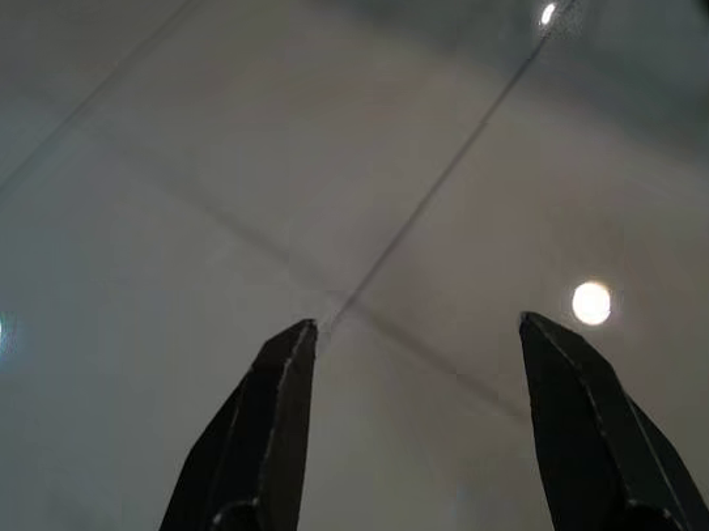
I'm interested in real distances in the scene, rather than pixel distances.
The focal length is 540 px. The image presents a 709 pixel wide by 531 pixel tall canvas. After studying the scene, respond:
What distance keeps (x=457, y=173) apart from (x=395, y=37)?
0.285 meters

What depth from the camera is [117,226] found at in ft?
2.823

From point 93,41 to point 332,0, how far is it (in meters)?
0.451

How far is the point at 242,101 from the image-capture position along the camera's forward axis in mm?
914

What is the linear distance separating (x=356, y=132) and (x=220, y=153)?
22.6 centimetres

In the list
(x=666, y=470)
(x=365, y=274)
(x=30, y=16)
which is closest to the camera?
(x=666, y=470)

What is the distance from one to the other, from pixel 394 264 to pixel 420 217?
0.086 meters

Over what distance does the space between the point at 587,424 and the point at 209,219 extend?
820 mm

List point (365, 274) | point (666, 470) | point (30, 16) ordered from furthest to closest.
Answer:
point (30, 16) → point (365, 274) → point (666, 470)

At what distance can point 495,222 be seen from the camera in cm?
81.4

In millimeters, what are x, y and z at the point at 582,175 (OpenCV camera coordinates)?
(362, -143, 827)

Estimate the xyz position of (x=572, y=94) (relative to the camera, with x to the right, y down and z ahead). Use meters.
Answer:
(0.360, -0.283, 0.863)

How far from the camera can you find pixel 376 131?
86.8 cm

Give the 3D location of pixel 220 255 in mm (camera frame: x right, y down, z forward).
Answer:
(-206, -16, 830)

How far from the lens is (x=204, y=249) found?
83.5cm

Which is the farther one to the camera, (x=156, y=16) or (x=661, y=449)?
(x=156, y=16)

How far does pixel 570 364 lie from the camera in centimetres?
8.5

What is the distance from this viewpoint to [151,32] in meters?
0.997

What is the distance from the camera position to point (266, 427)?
3.02 inches

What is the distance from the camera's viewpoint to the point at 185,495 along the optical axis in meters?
0.070

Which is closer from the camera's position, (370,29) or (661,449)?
(661,449)

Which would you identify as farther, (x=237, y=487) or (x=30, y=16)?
(x=30, y=16)

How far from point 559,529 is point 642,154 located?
887 mm
